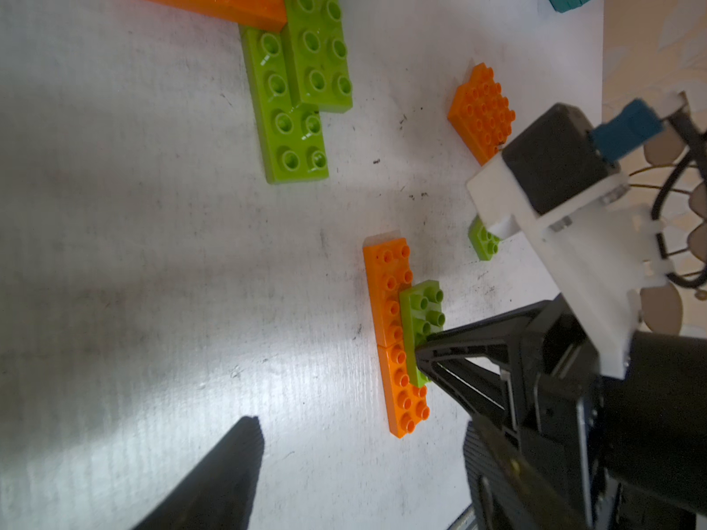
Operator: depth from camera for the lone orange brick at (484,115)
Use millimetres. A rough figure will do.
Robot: About 251 mm.
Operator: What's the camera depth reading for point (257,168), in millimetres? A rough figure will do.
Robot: About 148 mm.
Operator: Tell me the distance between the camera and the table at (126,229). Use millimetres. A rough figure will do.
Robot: About 118 mm.
